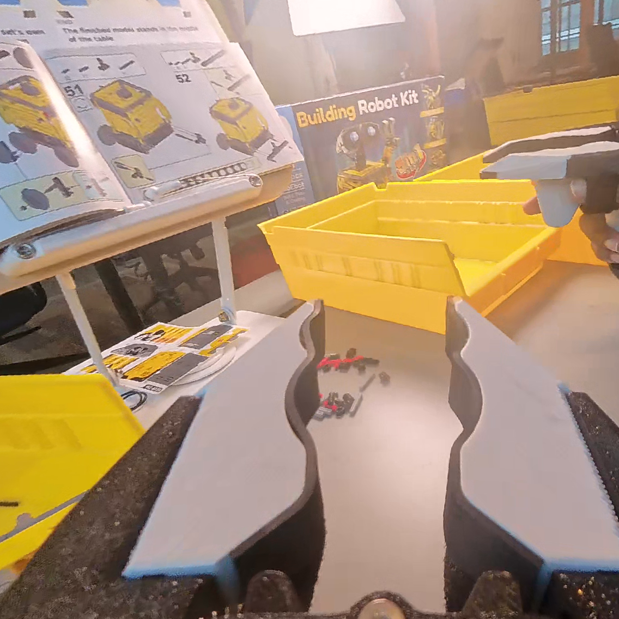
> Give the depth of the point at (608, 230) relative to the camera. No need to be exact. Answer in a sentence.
The camera sees the point at (608, 230) at a depth of 33 cm.
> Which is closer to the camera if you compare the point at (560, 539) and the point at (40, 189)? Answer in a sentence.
Out of the point at (560, 539) and the point at (40, 189), closest to the camera is the point at (560, 539).
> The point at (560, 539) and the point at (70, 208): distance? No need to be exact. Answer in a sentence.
Going straight from the point at (560, 539) to the point at (70, 208) covers 36 cm.
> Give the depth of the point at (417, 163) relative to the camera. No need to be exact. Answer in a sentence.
The distance between the lens and the point at (417, 163) is 73 cm.
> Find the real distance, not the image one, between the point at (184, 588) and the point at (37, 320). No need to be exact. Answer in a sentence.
A string stretched from the point at (184, 588) to the point at (37, 320) would measure 329 cm.
